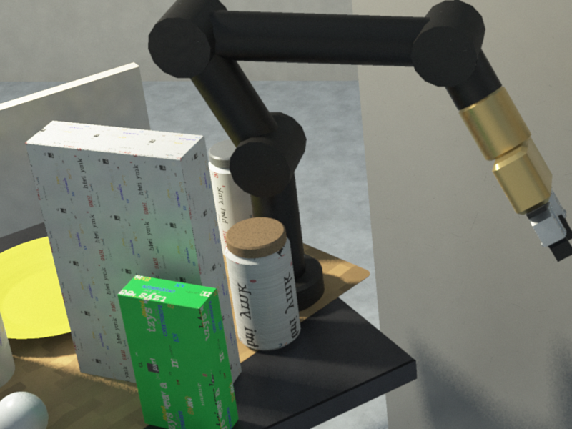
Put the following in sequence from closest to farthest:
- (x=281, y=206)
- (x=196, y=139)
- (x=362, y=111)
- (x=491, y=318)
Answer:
1. (x=196, y=139)
2. (x=281, y=206)
3. (x=491, y=318)
4. (x=362, y=111)

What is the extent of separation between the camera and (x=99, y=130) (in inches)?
49.58

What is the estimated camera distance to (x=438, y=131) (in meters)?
1.767

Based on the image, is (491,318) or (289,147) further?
(491,318)

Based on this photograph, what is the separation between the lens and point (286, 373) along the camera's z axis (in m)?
1.359

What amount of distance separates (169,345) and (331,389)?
20.2cm

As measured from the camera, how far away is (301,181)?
3.392 metres

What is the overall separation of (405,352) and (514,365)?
0.486 m

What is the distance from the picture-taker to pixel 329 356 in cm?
137.8

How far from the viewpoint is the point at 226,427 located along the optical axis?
1272mm

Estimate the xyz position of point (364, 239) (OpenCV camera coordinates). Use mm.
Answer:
(199, 63, 3088)

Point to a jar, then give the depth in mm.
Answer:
[262,283], 1346 mm

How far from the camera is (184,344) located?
1221mm

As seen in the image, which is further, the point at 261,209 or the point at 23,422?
the point at 261,209

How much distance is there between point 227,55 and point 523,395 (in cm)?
77.5

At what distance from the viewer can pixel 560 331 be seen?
1.665 metres

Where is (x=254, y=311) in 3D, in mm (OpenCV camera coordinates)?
(-36, 109, 1366)

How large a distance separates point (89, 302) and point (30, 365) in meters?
0.146
